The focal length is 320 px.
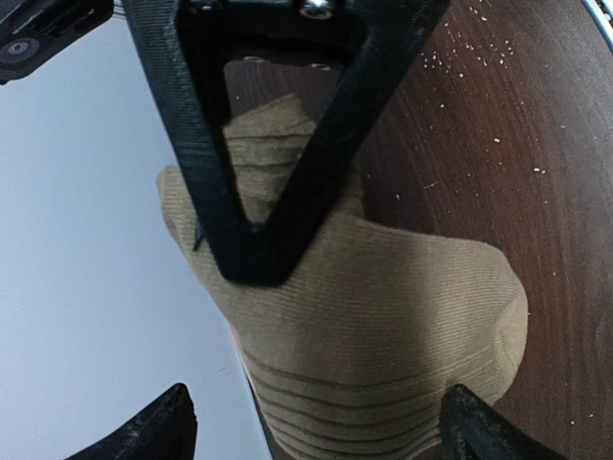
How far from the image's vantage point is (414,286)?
0.08 m

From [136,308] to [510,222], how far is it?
1.974 feet

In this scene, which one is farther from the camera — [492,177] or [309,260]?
[492,177]

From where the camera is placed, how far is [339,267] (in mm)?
74

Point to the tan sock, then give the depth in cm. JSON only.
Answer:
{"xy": [383, 307], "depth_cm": 7.5}

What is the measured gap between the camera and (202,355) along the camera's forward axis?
60.1cm

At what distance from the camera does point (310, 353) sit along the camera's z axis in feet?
0.24

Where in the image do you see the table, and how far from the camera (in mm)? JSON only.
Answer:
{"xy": [536, 241], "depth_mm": 264}

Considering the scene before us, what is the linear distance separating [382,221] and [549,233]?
19.3cm

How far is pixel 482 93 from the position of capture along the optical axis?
0.28m

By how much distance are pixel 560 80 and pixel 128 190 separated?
0.70 meters

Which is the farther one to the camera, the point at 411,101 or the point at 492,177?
the point at 411,101

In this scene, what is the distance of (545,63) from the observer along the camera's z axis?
0.23 metres

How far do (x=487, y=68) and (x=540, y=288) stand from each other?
0.23 metres

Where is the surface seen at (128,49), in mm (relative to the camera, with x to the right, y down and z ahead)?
(-454, -465, 604)

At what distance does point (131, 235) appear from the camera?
1.820 ft

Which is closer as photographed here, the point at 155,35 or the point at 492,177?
the point at 155,35

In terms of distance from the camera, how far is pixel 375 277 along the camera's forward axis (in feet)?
0.25

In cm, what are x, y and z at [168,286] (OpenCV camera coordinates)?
(-28.9, 9.1, 58.7)
